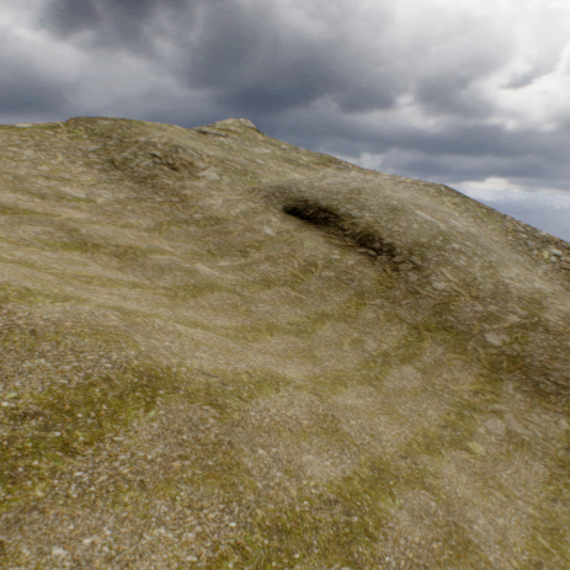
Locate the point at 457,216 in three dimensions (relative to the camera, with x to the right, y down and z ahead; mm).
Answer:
(14352, -5580, 33027)

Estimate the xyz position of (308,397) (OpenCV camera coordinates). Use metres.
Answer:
(0.56, 2.64, 8.97)

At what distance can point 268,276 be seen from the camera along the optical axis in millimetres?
17849

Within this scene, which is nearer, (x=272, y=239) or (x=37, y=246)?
(x=37, y=246)

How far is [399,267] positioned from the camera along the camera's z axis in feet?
64.7

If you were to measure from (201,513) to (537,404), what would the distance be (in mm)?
12953

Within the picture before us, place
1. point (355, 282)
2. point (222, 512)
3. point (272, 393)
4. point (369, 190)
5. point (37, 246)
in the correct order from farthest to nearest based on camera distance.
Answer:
point (369, 190) → point (355, 282) → point (37, 246) → point (272, 393) → point (222, 512)

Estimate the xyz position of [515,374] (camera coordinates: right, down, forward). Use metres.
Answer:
(8.64, 3.40, 14.23)

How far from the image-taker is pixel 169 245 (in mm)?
17780

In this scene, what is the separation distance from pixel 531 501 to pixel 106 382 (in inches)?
394

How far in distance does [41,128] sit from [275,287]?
81.1 ft

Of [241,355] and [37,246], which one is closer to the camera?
[241,355]

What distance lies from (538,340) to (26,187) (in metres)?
23.0

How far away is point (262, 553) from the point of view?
4.75 metres

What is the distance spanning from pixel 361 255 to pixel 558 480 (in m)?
13.0

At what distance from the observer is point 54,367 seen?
19.6 ft

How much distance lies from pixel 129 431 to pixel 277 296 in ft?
36.3

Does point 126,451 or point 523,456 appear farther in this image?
point 523,456

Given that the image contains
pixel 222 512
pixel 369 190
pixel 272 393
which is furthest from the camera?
pixel 369 190

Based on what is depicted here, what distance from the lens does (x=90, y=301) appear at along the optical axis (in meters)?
8.54

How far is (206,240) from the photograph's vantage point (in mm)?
19576

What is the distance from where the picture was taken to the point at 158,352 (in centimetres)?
729

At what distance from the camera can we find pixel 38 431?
506 cm
